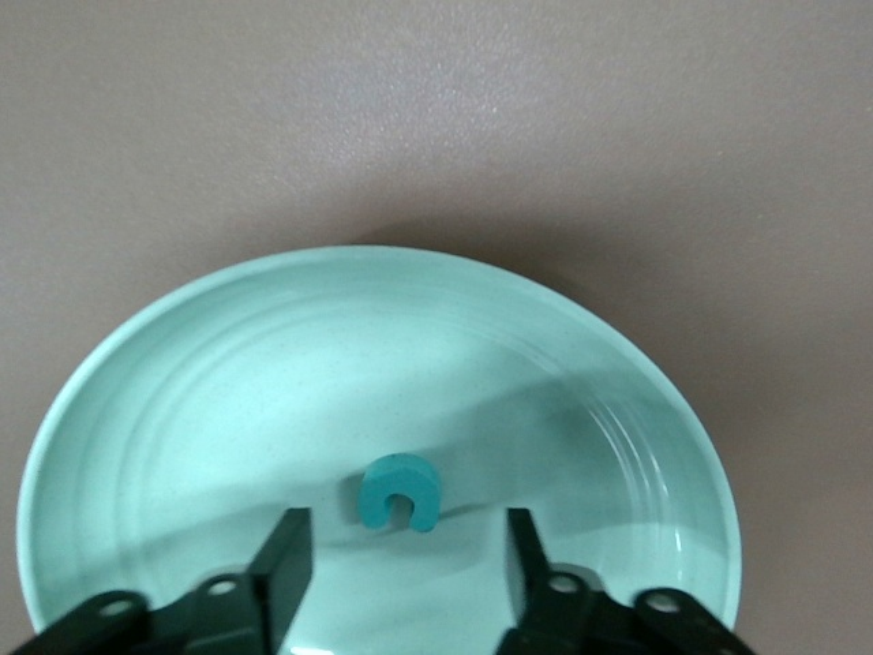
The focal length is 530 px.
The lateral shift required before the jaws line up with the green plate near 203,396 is 5.4cm to the left.
